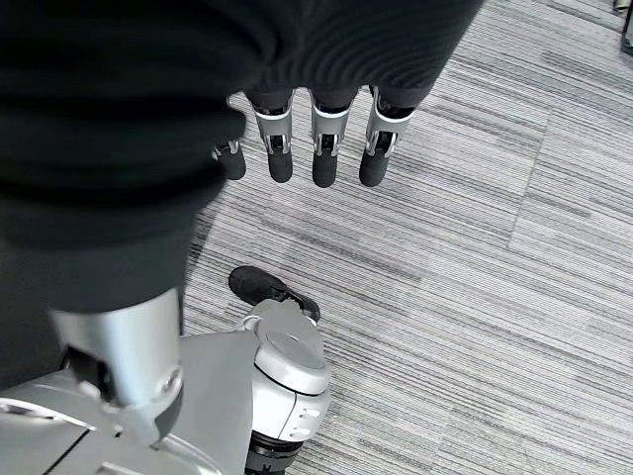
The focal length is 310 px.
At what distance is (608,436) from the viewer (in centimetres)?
55.5

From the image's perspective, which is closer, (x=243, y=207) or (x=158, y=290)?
(x=158, y=290)

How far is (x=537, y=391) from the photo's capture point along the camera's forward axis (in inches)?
22.35

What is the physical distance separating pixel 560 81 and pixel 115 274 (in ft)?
2.806

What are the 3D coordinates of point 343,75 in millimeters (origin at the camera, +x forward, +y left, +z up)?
(71, -9, 40)

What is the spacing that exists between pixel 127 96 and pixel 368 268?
576 mm

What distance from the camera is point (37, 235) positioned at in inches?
2.26

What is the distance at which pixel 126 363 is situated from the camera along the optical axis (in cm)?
8.9

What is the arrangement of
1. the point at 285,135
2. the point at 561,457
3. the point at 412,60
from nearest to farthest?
the point at 412,60
the point at 285,135
the point at 561,457

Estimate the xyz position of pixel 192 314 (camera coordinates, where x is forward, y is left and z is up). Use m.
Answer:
(0.596, 0.209, -0.121)

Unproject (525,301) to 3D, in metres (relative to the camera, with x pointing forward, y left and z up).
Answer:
(0.583, -0.416, -0.094)

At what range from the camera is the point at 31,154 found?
5.1 cm

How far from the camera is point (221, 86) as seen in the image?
0.181 ft

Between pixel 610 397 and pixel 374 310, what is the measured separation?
0.455m

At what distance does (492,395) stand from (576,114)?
56.8 centimetres

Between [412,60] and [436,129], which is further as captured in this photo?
[436,129]

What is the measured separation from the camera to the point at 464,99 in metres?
0.622

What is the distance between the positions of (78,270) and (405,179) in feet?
2.027

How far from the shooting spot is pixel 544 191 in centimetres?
60.2

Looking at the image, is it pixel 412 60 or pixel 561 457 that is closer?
pixel 412 60

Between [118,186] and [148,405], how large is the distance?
8.4cm

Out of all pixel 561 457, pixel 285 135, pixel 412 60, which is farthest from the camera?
pixel 561 457

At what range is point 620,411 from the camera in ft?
1.829
